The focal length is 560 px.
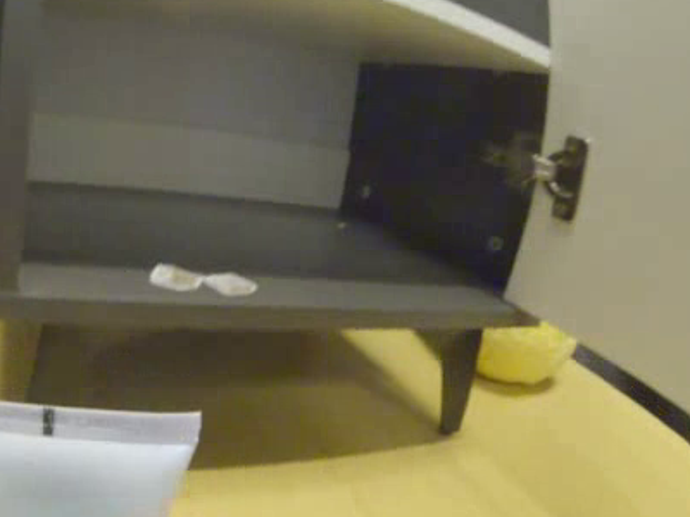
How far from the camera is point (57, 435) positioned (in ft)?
0.248

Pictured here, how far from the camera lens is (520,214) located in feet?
0.967

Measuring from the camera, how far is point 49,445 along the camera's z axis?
0.075 metres

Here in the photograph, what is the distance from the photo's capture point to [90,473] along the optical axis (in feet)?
0.254

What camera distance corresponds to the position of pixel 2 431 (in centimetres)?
7.2
